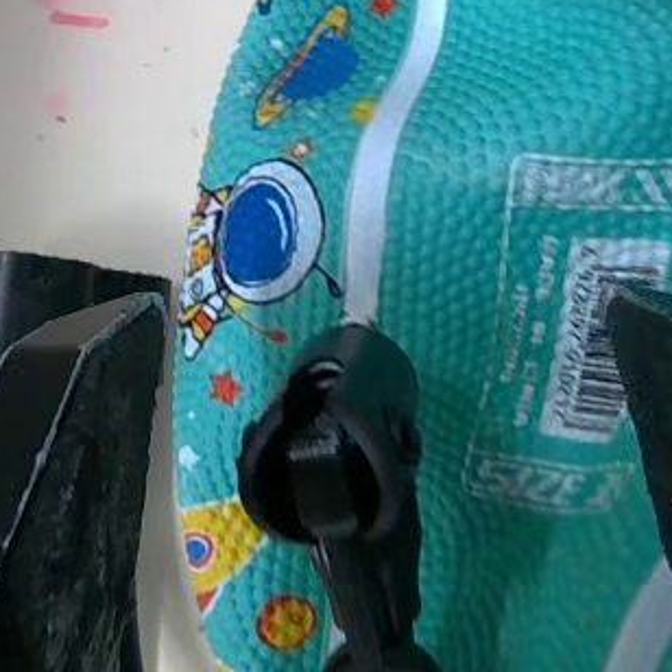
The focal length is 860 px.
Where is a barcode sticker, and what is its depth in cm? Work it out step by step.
Position in the image: (581, 411)
Endpoints: (588, 442), (623, 238)
Size in pixels = sqrt((623 - 588)^2 + (442 - 238)^2) = 207 px
Actual size: about 2.9 cm
Depth = focal length * actual size / size in pixels = 860 * 2.9 / 207 = 12.0 cm
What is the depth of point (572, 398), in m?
0.119
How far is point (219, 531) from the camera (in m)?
0.134
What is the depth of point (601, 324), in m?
0.118
